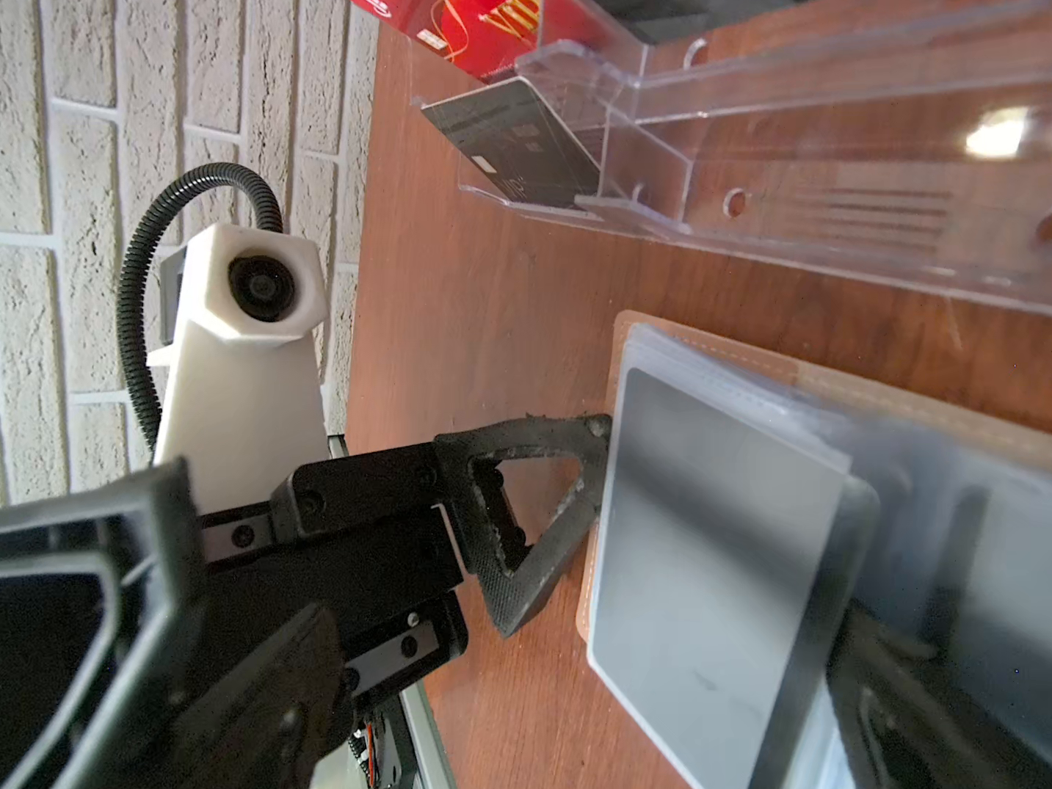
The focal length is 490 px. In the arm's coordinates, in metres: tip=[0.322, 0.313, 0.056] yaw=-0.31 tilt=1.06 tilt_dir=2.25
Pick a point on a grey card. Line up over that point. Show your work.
Grey card: pixel (704, 541)
Spot straight below the gripper: (705, 577)
Error right in the image ~ 0.000 m
Error up in the image ~ 0.007 m
Image right, in the arm's axes = (cos(yaw), sin(yaw)) = (cos(-0.31), sin(-0.31)) = (0.952, -0.305)
Image up, in the arm's axes = (-sin(yaw), cos(yaw)) = (0.305, 0.952)
Move = error right * image right + error up * image up = 0.000 * (0.952, -0.305) + 0.007 * (0.305, 0.952) = (0.002, 0.007) m
Target = tip + move = (0.322, 0.313) + (0.002, 0.007) = (0.324, 0.320) m
Distance to move = sqrt(0.002**2 + 0.007**2) = 0.007 m
Lined up already (within 0.02 m)? 0.007 < 0.02, so yes
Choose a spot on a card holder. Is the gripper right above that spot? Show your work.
Card holder: pixel (933, 409)
Spot straight below the gripper: (705, 577)
Error right in the image ~ 0.042 m
Error up in the image ~ 0.039 m
Image right, in the arm's axes = (cos(yaw), sin(yaw)) = (cos(-0.31), sin(-0.31)) = (0.952, -0.305)
Image up, in the arm's axes = (-sin(yaw), cos(yaw)) = (0.305, 0.952)
Move = error right * image right + error up * image up = 0.042 * (0.952, -0.305) + 0.039 * (0.305, 0.952) = (0.052, 0.024) m
Target = tip + move = (0.322, 0.313) + (0.052, 0.024) = (0.374, 0.337) m
Distance to move = sqrt(0.052**2 + 0.024**2) = 0.057 m
Lined up (within 0.02 m)? 0.057 >= 0.02, so no
